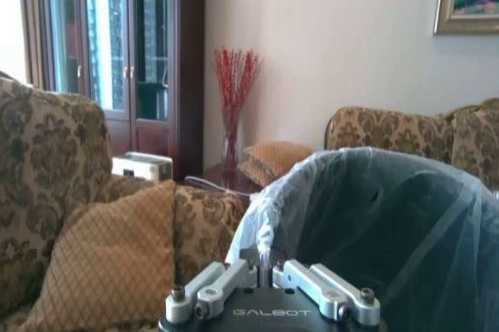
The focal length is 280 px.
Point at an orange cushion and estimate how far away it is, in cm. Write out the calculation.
Pixel: (107, 254)
Opposite edges: (83, 207), (105, 327)
Span in the image = sqrt((105 - 83)**2 + (327 - 207)**2) = 122 px
Actual span ~ 39.3 cm
Depth = focal length * actual span / span in the image = 280 * 39.3 / 122 = 90.2 cm
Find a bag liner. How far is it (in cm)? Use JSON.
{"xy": [266, 220], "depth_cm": 22.0}
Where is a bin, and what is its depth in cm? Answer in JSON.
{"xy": [400, 247], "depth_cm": 28.0}
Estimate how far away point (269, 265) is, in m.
0.184
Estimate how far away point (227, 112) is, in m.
2.309
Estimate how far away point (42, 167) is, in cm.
100.5
